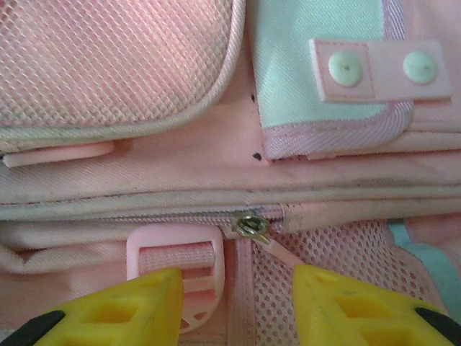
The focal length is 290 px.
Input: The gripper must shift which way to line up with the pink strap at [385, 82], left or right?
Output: My answer: right.
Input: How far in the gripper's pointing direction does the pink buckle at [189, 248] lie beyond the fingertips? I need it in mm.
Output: Close to 9 mm.
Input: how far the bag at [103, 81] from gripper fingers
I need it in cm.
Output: 7.7 cm.
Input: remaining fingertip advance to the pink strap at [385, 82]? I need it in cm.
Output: Roughly 4.3 cm ahead of the tips.
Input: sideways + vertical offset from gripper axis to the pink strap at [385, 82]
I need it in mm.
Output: Move the gripper 56 mm right and 56 mm up.
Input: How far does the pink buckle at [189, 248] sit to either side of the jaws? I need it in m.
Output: I'd say 0.016 m left.
